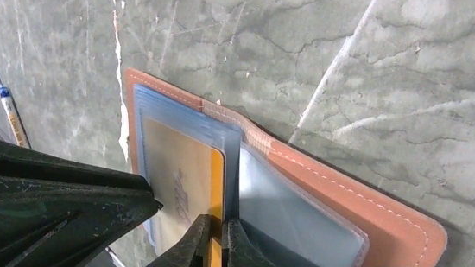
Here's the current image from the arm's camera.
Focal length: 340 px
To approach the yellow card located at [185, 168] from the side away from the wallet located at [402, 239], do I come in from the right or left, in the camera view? left
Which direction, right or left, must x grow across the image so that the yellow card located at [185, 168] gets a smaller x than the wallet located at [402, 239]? right
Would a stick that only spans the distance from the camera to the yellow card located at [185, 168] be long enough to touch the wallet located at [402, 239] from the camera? yes
